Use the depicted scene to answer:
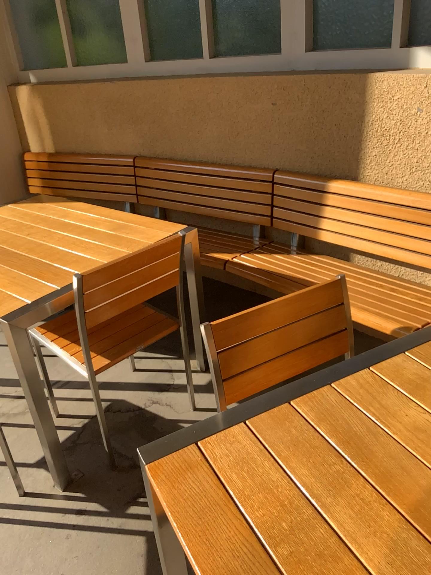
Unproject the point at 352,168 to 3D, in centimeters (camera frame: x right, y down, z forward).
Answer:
(64, -56, 228)

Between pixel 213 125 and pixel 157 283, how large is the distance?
1372mm

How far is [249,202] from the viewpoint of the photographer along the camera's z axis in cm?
270

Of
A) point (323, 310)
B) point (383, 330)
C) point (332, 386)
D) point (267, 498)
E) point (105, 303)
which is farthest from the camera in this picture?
point (383, 330)

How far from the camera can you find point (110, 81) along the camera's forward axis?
3066 millimetres

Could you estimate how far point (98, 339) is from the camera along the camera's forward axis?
188 cm

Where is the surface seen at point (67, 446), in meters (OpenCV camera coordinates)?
(-0.61, 0.66, 1.98)

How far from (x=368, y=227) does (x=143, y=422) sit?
133 cm

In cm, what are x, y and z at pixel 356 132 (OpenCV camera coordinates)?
(64, -70, 219)

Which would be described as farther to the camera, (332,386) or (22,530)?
(22,530)

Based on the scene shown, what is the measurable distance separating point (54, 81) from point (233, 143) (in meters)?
1.45

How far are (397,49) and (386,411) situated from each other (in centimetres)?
170

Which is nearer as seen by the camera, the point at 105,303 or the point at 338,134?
the point at 105,303

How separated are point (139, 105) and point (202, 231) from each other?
910mm

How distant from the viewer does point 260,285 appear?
2.47m

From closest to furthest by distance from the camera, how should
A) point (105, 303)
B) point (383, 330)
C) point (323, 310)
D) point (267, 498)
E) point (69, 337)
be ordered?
1. point (267, 498)
2. point (323, 310)
3. point (105, 303)
4. point (383, 330)
5. point (69, 337)

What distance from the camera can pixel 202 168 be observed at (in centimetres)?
285

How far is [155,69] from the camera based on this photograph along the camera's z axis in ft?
9.46

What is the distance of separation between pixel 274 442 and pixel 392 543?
0.89ft

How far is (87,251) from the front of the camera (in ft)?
6.29

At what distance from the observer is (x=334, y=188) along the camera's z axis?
2273 mm

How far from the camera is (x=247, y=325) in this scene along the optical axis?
118 cm

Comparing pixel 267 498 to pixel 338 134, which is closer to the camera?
pixel 267 498
